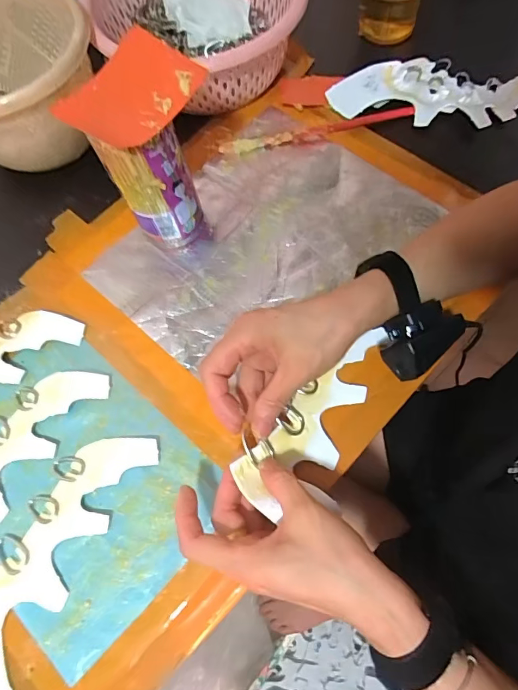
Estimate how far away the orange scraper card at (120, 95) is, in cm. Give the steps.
Edges: (89, 137), (177, 50)
Physical size ≈ 9.4 cm
Size in the image = √((177 − 89)² + (137 − 50)²) = 124 px
Focal length ≈ 430 px
Depth = focal length × physical size / size in the image = 430 × 9.4 / 124 = 32.6 cm
